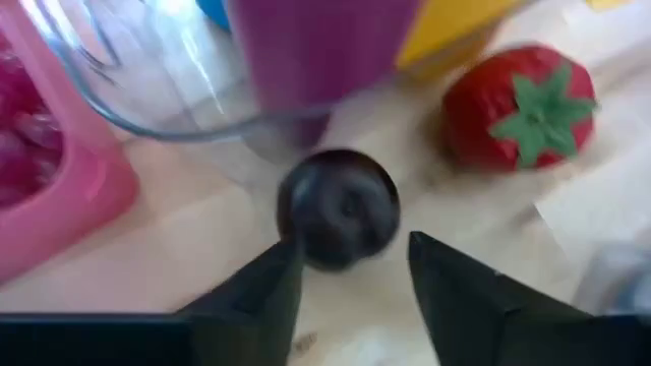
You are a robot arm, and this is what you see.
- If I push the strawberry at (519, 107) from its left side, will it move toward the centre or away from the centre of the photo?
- Away from the centre
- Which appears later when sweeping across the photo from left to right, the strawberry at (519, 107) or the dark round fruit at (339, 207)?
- The strawberry
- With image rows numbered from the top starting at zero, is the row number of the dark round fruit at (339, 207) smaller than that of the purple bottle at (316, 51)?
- No
